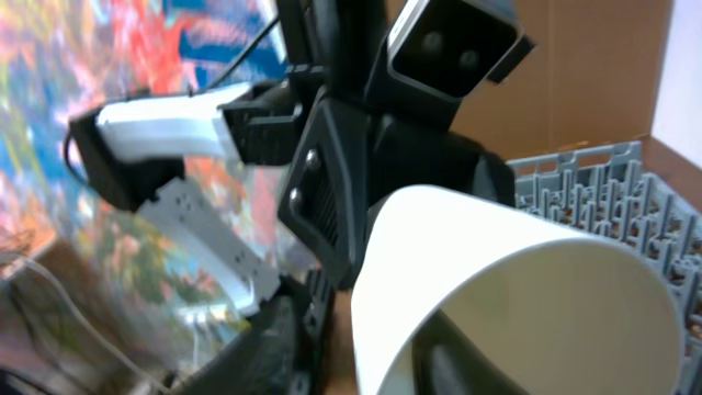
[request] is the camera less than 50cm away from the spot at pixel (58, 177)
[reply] No
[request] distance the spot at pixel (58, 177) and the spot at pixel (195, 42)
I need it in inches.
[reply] Around 28.6in, point to point.
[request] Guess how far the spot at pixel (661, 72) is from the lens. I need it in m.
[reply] Estimated at 0.770m.
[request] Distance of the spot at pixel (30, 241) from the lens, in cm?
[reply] 127.5cm from the camera.
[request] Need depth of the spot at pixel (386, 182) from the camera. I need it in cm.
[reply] The depth is 18.0cm.
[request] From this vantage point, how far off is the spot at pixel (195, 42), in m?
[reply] The depth is 0.898m.
